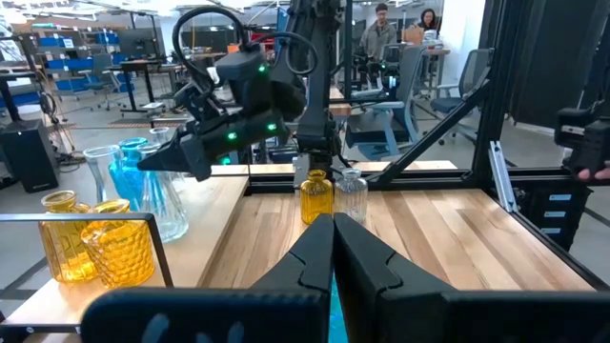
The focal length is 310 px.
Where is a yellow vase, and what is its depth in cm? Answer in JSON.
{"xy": [316, 186], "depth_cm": 57.2}
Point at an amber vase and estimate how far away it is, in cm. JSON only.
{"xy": [71, 265], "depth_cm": 38.7}
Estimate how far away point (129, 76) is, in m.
4.88
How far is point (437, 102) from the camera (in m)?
3.63
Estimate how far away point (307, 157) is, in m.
0.73
